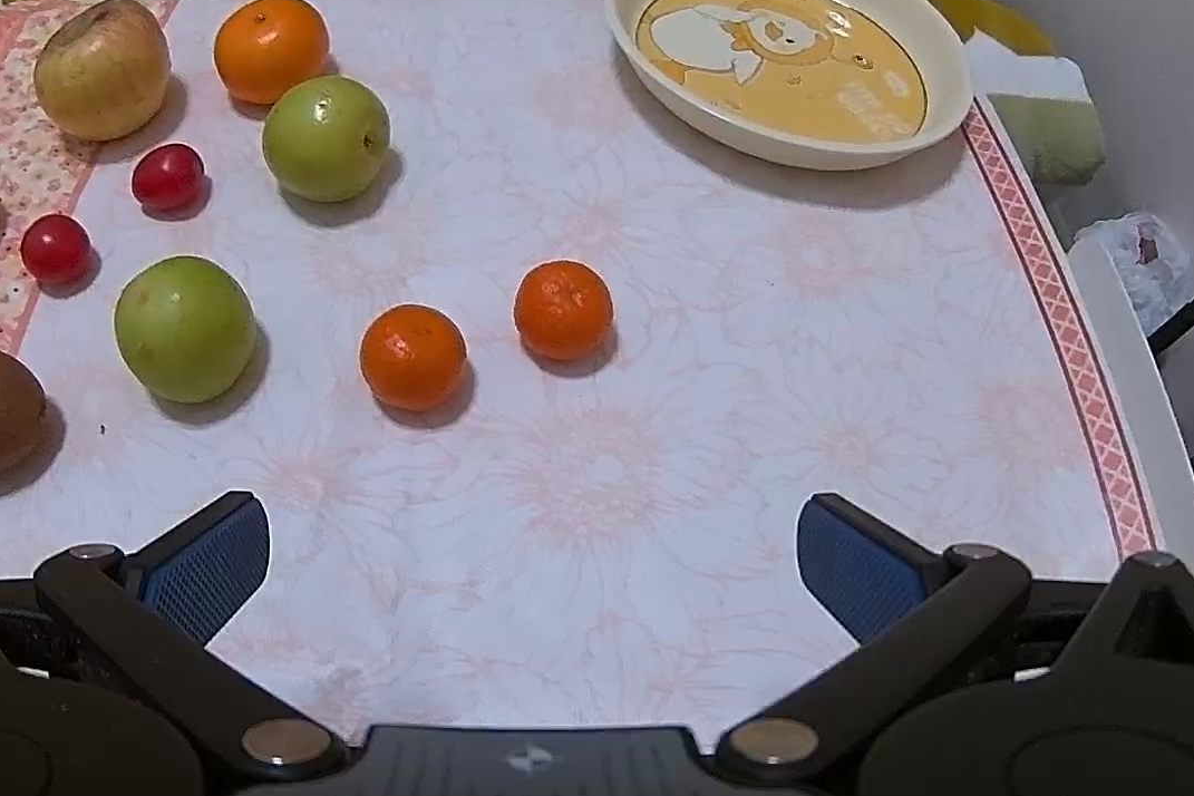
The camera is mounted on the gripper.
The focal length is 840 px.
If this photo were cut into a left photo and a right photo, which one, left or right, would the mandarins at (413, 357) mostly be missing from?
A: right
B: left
A

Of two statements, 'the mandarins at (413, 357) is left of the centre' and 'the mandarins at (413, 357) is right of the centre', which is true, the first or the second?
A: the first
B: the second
A

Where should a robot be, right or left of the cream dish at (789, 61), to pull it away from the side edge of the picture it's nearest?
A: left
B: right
A

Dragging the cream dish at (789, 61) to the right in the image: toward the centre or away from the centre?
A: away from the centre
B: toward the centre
A

